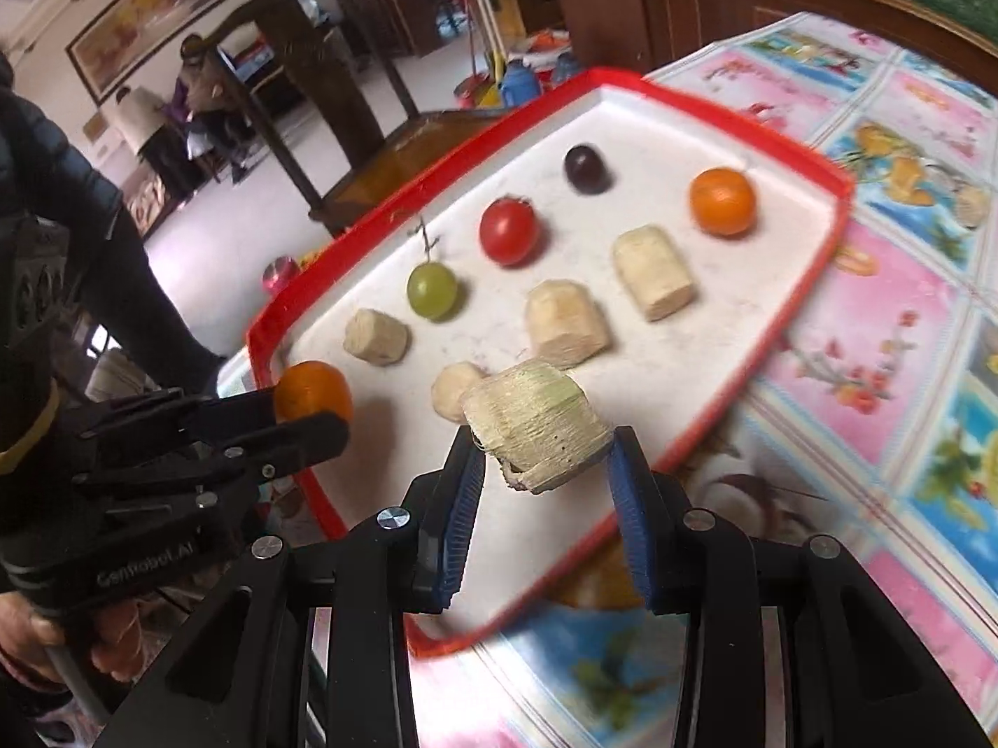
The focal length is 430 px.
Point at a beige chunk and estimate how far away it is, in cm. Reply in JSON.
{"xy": [565, 324], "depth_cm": 16.3}
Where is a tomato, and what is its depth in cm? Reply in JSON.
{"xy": [511, 226], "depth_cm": 20.1}
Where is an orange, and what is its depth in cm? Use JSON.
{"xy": [721, 194], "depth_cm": 18.3}
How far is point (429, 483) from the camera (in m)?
0.092
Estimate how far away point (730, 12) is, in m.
0.964
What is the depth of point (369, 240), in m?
0.232
